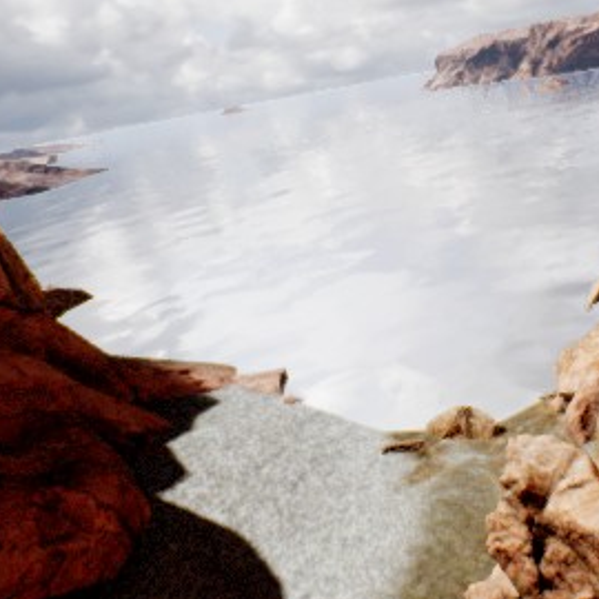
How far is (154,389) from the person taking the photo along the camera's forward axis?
30.0 m

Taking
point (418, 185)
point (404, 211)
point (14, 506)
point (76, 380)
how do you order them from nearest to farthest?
point (14, 506), point (76, 380), point (404, 211), point (418, 185)

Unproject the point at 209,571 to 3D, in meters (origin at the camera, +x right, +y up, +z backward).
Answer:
(-1.91, -6.18, -18.10)

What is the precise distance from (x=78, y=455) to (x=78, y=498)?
1.59 m

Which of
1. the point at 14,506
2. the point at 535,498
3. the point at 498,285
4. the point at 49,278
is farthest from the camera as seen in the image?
the point at 49,278

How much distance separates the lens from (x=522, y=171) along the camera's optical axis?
210 feet

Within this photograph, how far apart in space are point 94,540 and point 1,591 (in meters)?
2.19

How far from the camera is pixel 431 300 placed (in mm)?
36840

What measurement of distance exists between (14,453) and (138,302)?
30.7 metres

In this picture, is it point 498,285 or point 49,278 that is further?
point 49,278

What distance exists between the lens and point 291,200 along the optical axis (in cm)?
7537

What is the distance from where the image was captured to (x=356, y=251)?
163 feet

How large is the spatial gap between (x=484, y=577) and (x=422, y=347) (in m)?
15.9

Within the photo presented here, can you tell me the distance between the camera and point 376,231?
53.9 meters

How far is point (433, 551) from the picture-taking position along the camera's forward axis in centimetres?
1744

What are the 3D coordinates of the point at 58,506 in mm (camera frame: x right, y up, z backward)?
(-5424, -4665, -18457)

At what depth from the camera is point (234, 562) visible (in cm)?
1836

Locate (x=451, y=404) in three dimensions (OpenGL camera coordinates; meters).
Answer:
(5.69, -3.71, -26.06)

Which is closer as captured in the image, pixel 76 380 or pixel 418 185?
pixel 76 380

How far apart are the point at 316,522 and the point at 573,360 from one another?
32.0 ft

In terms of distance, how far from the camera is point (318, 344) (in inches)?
1367

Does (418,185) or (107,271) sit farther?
(418,185)

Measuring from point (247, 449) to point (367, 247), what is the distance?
2816 cm
